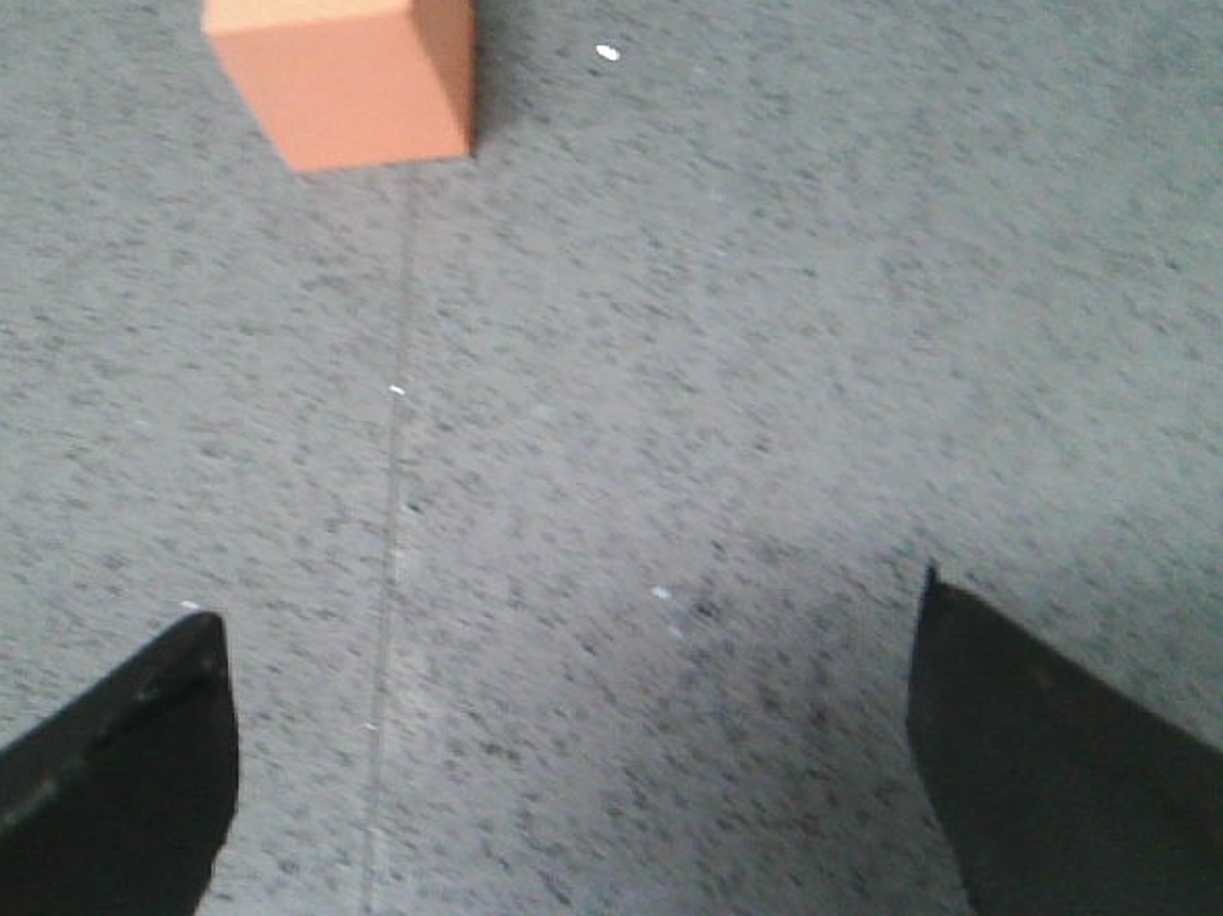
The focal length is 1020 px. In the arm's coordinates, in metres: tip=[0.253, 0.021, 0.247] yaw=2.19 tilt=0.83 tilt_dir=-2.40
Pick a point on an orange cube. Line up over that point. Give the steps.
Orange cube: pixel (336, 19)
Spot straight below the gripper: (659, 798)
Offset right in the picture ~ -0.070 m
Offset up in the picture ~ 0.191 m
Picture right, in the arm's axes = (cos(yaw), sin(yaw)) = (cos(2.19), sin(2.19)) = (-0.580, 0.814)
Picture up, in the arm's axes = (-sin(yaw), cos(yaw)) = (-0.814, -0.580)
Move = offset right * picture right + offset up * picture up = -0.070 * (-0.580, 0.814) + 0.191 * (-0.814, -0.580) = (-0.115, -0.168) m
New position = tip + move = (0.253, 0.021) + (-0.115, -0.168) = (0.138, -0.147) m
Length of the move = sqrt((-0.115)**2 + (-0.168)**2) = 0.204 m
Already lined up (within 0.02 m)? 0.204 >= 0.02, so no
